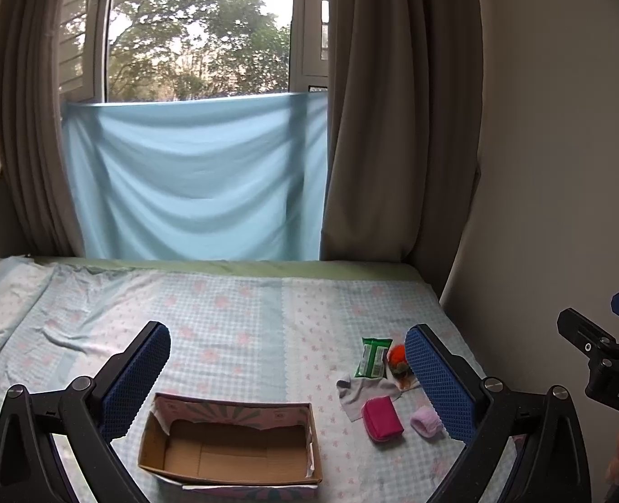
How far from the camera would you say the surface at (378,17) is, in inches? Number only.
25.1
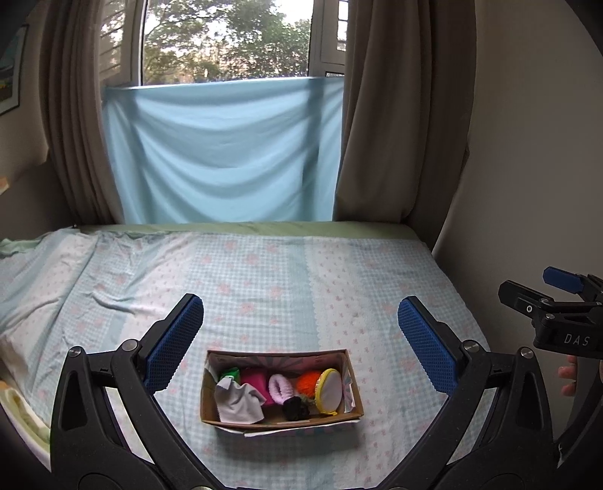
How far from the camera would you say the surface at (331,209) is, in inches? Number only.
50.3
